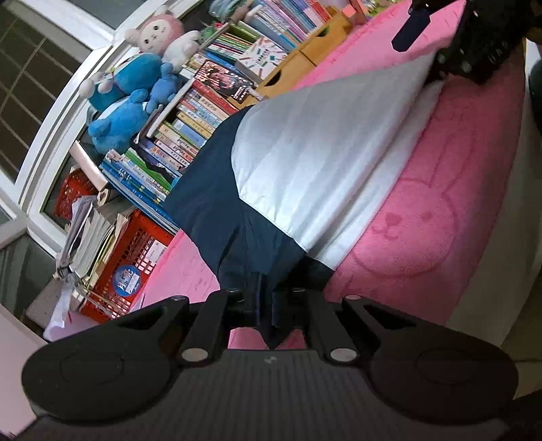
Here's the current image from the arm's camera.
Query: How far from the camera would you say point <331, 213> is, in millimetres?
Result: 141
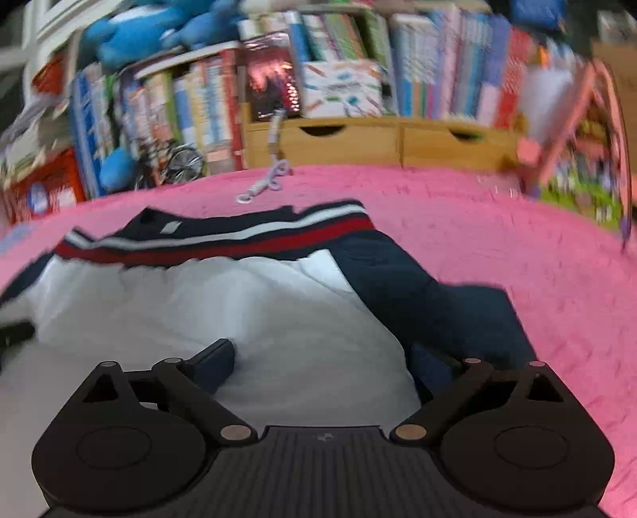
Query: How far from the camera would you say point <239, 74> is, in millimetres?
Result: 392
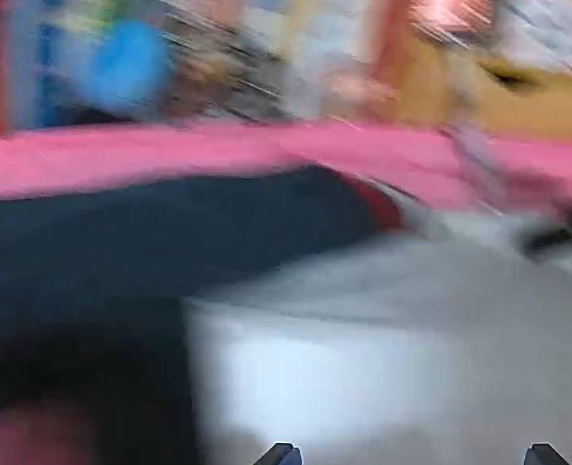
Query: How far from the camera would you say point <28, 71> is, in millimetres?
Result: 436
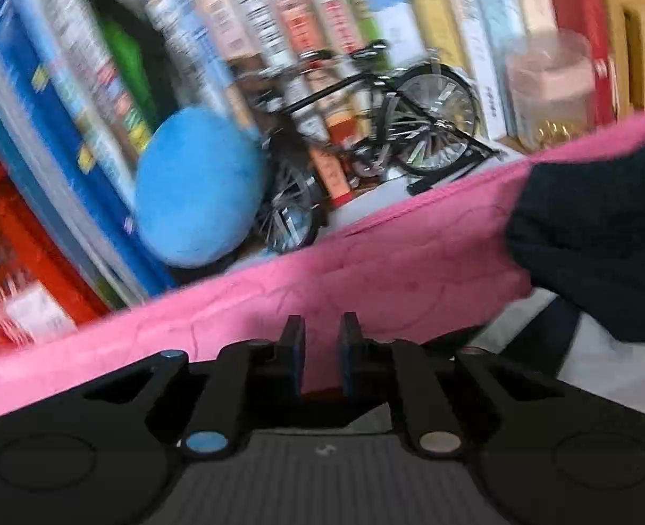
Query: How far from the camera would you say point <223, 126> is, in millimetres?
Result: 205
